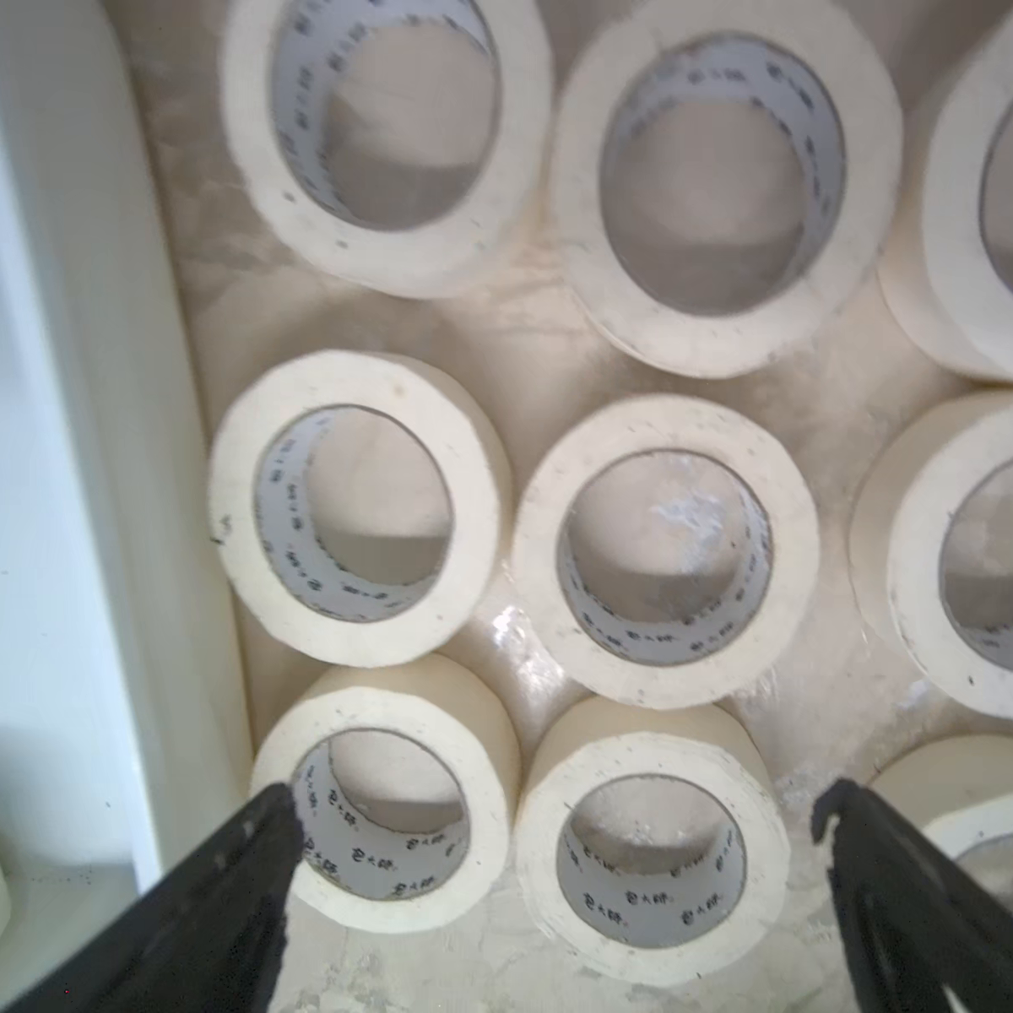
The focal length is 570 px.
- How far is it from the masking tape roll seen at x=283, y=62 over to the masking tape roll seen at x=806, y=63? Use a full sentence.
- From the masking tape roll seen at x=283, y=62 to the masking tape roll seen at x=806, y=63 it is 6.9 inches.
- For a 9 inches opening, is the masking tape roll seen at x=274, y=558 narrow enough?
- Yes
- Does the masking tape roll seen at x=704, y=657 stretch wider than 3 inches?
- Yes
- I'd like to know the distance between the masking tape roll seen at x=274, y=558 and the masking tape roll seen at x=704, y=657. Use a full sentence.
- Measured point to point, the masking tape roll seen at x=274, y=558 and the masking tape roll seen at x=704, y=657 are 6.9 inches apart.
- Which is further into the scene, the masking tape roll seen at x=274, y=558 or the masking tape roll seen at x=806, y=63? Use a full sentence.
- Seen from the camera, of the masking tape roll seen at x=274, y=558 and the masking tape roll seen at x=806, y=63 the further one is the masking tape roll seen at x=274, y=558.
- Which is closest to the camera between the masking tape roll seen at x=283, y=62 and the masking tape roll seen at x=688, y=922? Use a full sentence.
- Between the masking tape roll seen at x=283, y=62 and the masking tape roll seen at x=688, y=922, the one closer to the camera is the masking tape roll seen at x=283, y=62.
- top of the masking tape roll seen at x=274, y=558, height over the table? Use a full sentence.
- The top of the masking tape roll seen at x=274, y=558 is 1.5 inches above the table.
